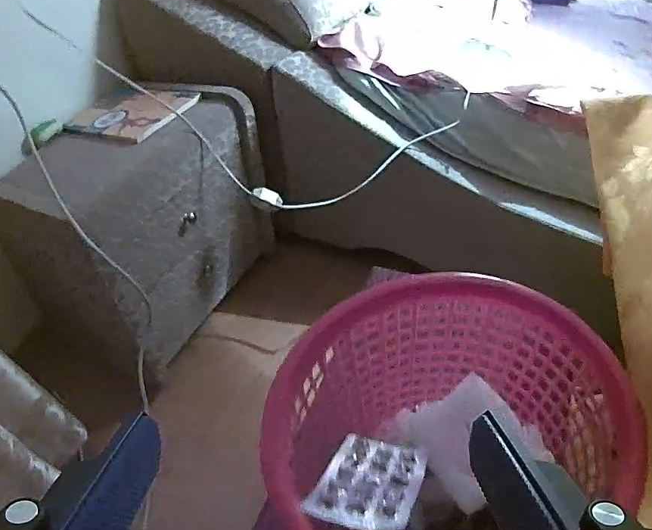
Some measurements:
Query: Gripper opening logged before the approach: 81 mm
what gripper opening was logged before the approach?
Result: 81 mm
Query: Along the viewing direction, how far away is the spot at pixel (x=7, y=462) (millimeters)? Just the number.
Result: 426
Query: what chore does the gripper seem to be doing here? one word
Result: cleaning
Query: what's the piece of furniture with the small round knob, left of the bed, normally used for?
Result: storing things by the bed
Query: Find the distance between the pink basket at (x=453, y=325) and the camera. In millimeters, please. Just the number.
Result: 296
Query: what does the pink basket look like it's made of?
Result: plastic
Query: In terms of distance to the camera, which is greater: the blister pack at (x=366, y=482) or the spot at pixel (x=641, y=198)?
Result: spot at pixel (x=641, y=198)
